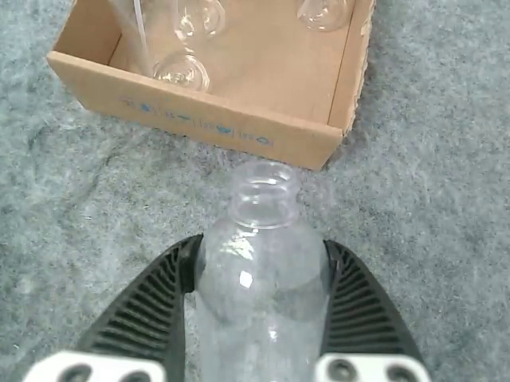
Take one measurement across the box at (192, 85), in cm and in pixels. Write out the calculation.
Physical size ≈ 16.3 cm
Endpoints: (65, 85), (362, 85)
Apparent size = 362 - 65 = 297 px
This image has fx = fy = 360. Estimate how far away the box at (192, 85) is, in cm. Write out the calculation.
Depth = focal length * physical size / apparent size = 360 * 16.3 / 297 = 19.8 cm
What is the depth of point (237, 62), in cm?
24.2
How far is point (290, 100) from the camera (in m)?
0.23
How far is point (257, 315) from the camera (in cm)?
12.0
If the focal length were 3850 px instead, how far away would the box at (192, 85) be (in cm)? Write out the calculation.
Depth = focal length * physical size / apparent size = 3850 * 16.3 / 297 = 211.3 cm
